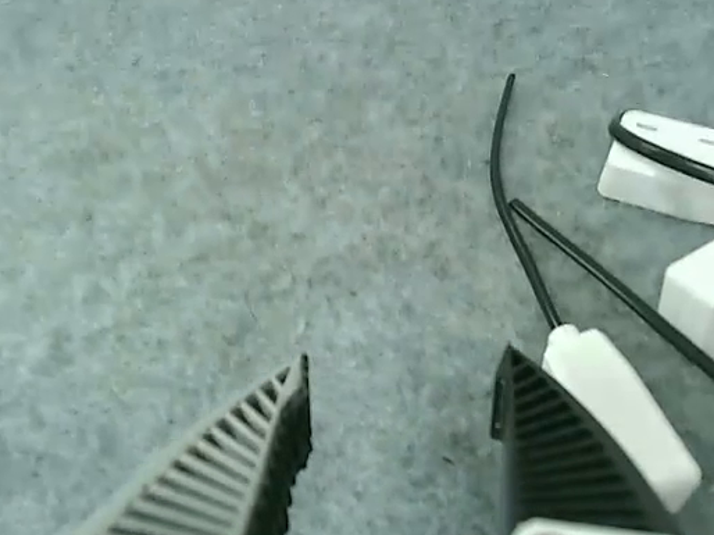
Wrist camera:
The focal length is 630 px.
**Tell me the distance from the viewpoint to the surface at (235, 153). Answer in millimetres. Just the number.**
282

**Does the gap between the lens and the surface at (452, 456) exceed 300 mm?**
no

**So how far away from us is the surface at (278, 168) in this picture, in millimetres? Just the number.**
273

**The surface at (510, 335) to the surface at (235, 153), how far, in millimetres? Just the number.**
147

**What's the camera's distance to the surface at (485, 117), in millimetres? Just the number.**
270

